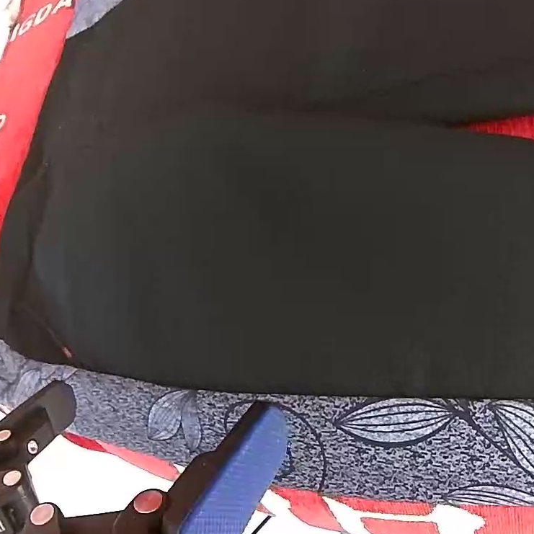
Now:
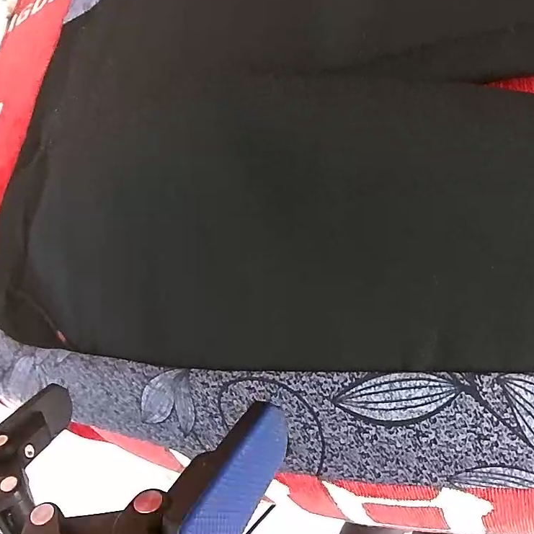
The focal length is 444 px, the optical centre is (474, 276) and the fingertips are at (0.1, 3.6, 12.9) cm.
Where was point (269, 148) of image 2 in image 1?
[267, 180]
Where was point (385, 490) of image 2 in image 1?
[382, 505]
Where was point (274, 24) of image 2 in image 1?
[273, 55]
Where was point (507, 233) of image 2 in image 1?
[496, 269]
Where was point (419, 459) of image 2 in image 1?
[415, 478]
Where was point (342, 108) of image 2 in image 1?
[336, 145]
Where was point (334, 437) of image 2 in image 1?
[335, 457]
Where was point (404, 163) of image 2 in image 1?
[398, 201]
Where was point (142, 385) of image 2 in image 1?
[149, 404]
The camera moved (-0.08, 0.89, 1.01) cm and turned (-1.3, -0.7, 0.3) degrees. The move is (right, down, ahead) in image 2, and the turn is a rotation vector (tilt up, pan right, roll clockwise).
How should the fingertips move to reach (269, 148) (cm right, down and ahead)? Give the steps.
Same point in image 1: (267, 180)
Lens distortion: too large to triangulate
Depth ≈ 16.0 cm
Right of the camera ≈ -8.2 cm
Down from the camera ≈ -5.1 cm
From the fingertips = (right, down, depth) − fingertips = (-8.2, -5.1, 16.0) − (0.1, 3.6, 12.9) = (-8.3, -8.7, 3.1) cm
Between the fingers? no
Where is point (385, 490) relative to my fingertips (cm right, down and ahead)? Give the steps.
Same point in image 1: (382, 505)
Lens distortion: too large to triangulate
Depth ≈ 19.6 cm
Right of the camera ≈ -4.4 cm
Down from the camera ≈ 10.5 cm
From the fingertips = (right, down, depth) − fingertips = (-4.4, 10.5, 19.6) − (0.1, 3.6, 12.9) = (-4.5, 6.9, 6.7) cm
Between the fingers? no
